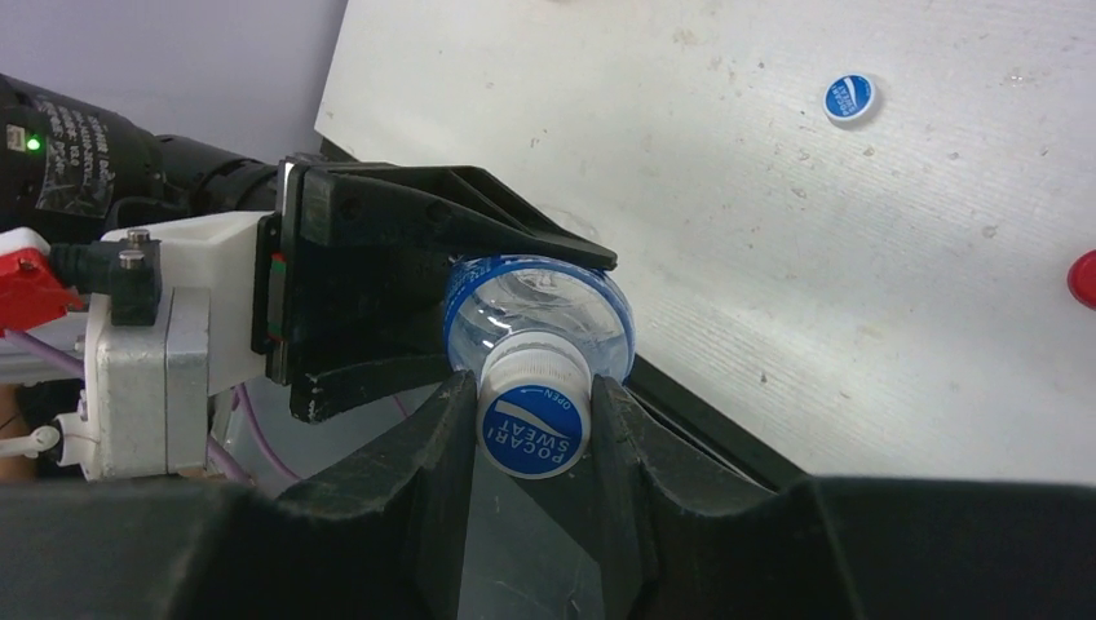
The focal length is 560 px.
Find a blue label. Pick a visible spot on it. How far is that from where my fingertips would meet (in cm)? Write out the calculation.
Where the fingertips would meet: pixel (532, 377), depth ≈ 14.9 cm
Blue label: pixel (530, 432), depth ≈ 12.9 cm
Ahead = object depth - fingertip depth = 12.9 - 14.9 = -2.0 cm
Right of the fingertips ≈ 0.0 cm
Down from the fingertips ≈ 1.0 cm
Total distance = √(ahead² + right² + down²) = √((-2.0)² + 0.0² + 1.0²) = 2.2 cm
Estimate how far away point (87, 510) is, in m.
0.033
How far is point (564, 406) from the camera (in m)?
0.126
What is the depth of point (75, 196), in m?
0.181
